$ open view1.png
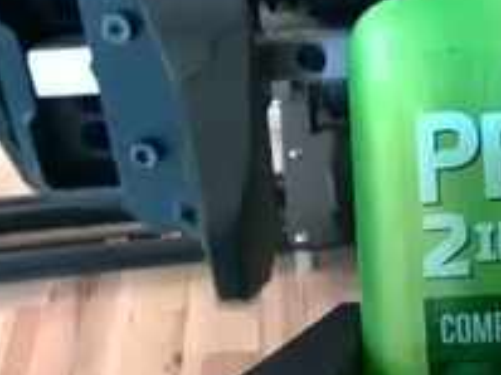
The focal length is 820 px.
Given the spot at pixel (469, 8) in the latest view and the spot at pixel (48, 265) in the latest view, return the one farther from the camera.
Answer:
spot at pixel (48, 265) in the latest view
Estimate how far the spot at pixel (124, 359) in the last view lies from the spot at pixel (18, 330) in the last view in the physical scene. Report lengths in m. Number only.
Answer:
0.078
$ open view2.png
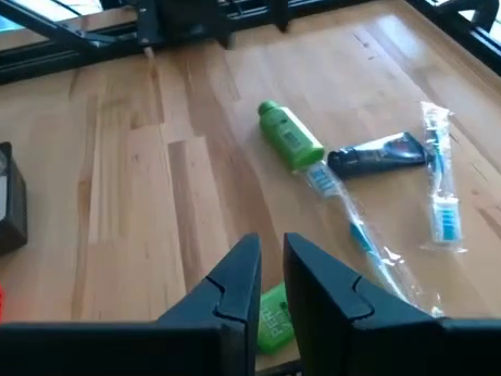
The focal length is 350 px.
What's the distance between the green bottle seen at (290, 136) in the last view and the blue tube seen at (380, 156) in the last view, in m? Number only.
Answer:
0.089
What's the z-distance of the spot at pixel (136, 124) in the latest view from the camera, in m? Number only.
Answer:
0.431
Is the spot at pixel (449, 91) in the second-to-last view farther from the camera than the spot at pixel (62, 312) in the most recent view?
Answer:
no
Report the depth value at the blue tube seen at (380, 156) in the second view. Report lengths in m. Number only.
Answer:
0.342
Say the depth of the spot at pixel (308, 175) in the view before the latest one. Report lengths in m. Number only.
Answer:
0.610
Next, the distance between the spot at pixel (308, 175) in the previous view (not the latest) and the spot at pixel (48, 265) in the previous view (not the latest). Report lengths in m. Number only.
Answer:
0.188
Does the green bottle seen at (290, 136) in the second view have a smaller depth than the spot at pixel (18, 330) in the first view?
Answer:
yes
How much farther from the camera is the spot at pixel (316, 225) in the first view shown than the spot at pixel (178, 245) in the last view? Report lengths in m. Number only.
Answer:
0.256
